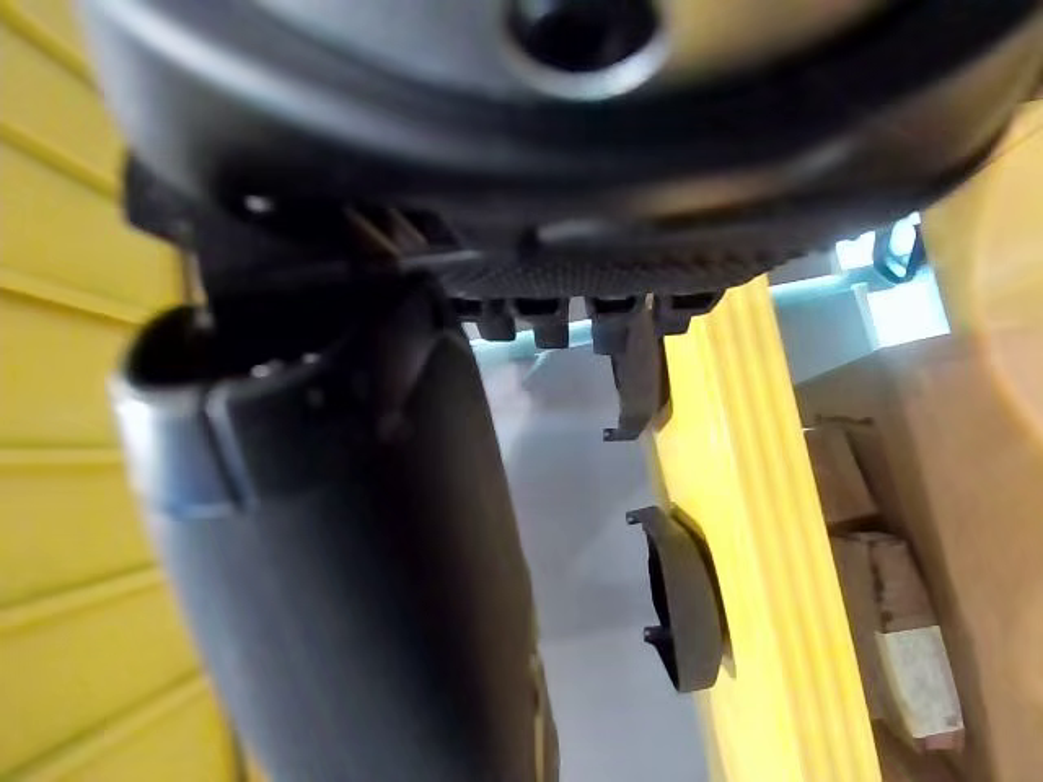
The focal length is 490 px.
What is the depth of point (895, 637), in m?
0.446
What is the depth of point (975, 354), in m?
0.469
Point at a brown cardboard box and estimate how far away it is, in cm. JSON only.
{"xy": [942, 411], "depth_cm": 46.2}
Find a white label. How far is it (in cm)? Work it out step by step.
Pixel: (915, 655)
Endpoints: (907, 630), (935, 734)
Size in the image = √((935 - 907)² + (734 - 630)²) = 108 px
True size ≈ 9.8 cm
Depth = focal length · true size / size in the image = 490 · 9.8 / 108 = 44.5 cm
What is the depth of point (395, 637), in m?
0.056
